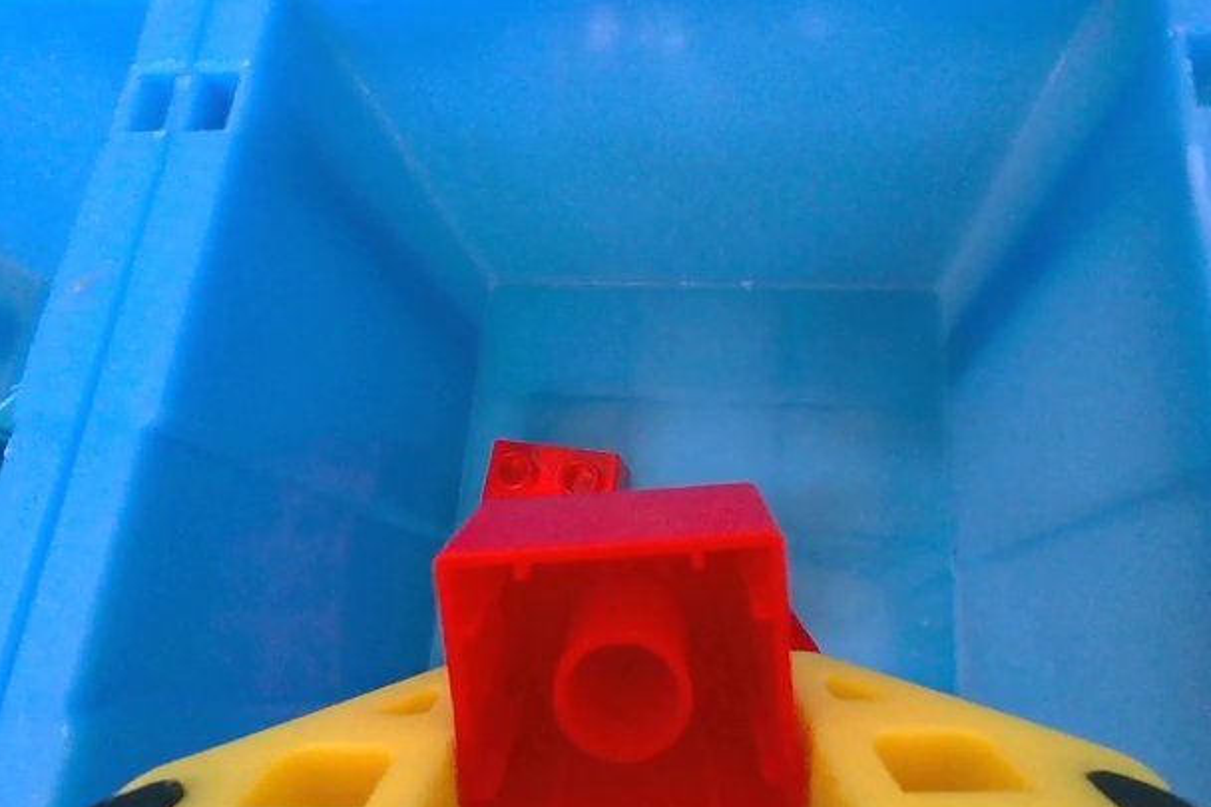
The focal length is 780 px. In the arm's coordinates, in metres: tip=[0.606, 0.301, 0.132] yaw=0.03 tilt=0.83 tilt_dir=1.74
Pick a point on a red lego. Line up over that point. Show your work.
Red lego: pixel (622, 688)
Where the gripper would land: (632, 693)
Gap right in the image: about 0.001 m
Gap up in the image: about 0.000 m
Image right, in the arm's axes = (cos(yaw), sin(yaw)) = (cos(0.03), sin(0.03)) = (1.000, 0.030)
Image up, in the arm's axes = (-sin(yaw), cos(yaw)) = (-0.030, 1.000)
Move = gap right * image right + gap up * image up = 0.001 * (1.000, 0.030) + 0.000 * (-0.030, 1.000) = (0.001, 0.000) m
Goal = tip + move = (0.606, 0.301) + (0.001, 0.000) = (0.607, 0.301) m
Length of the move = sqrt(0.001^2 + 0.000^2) = 0.001 m
Lined up before moving (within 0.02 m)? 0.001 < 0.02, so yes
